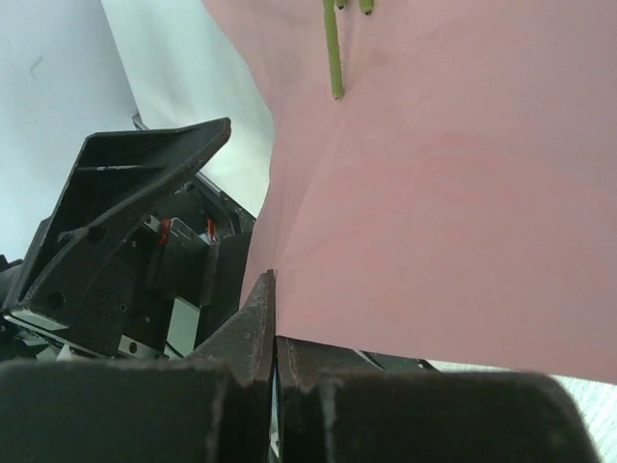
**Question:** Assess if the spot at pixel 107,245 is at a larger distance from the camera than the spot at pixel 1,204. (yes/no)
**Answer:** no

**Question:** Estimate the true distance between the spot at pixel 331,356 and the spot at pixel 107,245. Give it in millimetres.
**Answer:** 139

**Question:** Let me know the depth of the spot at pixel 190,133. Give it in millimetres.
**Answer:** 196

**Question:** Using depth, how far is the spot at pixel 308,313 from the spot at pixel 1,204 in millimetres?
**Answer:** 763

**Question:** Now find how far the spot at pixel 190,133 is from the spot at pixel 129,297. Give it in millimetres.
**Answer:** 98

**Question:** what depth is the spot at pixel 147,109 at
Give it in millimetres.
**Answer:** 610

